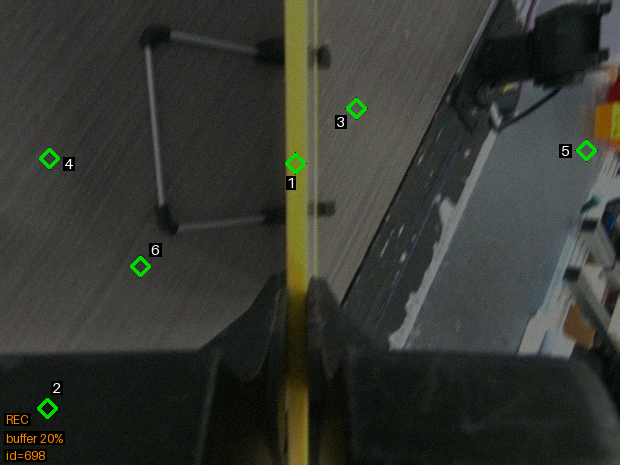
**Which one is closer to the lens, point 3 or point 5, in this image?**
point 3

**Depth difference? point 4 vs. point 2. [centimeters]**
about 24.9 cm

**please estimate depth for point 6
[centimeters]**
about 32.6 cm

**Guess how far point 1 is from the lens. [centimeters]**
about 12.3 cm

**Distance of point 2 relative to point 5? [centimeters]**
about 99.9 cm

